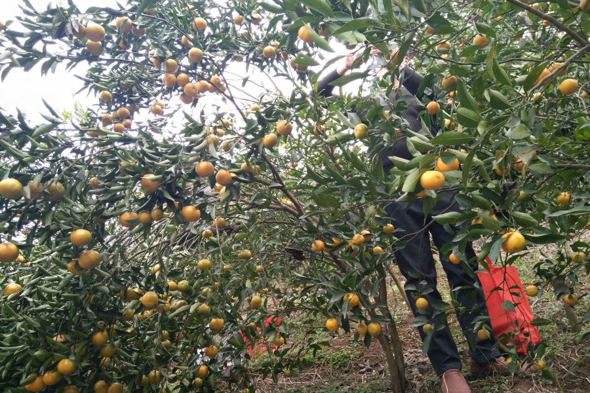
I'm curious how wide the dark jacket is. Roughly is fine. 0.5 metres
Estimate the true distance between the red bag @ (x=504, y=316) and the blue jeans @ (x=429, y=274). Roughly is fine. 0.5 metres
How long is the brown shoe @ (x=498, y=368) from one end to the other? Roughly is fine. 0.3 metres
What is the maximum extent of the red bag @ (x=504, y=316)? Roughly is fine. 0.5 metres
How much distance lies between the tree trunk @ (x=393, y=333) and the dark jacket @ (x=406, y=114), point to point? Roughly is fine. 1.1 metres
